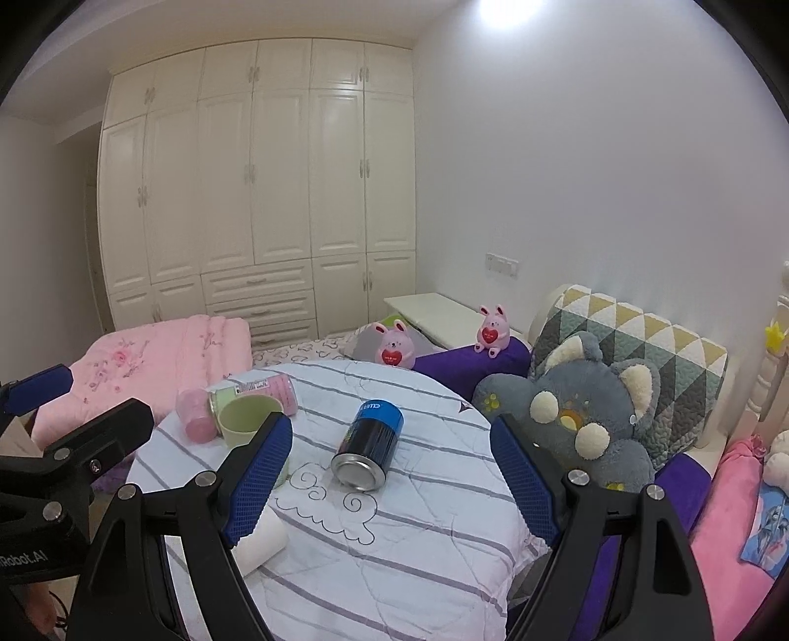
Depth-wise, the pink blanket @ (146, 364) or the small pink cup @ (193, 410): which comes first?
the small pink cup
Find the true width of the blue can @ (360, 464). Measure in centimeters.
around 6.0 cm
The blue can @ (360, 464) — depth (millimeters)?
around 305 mm
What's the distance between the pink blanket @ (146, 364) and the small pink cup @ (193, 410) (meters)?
around 0.851 m
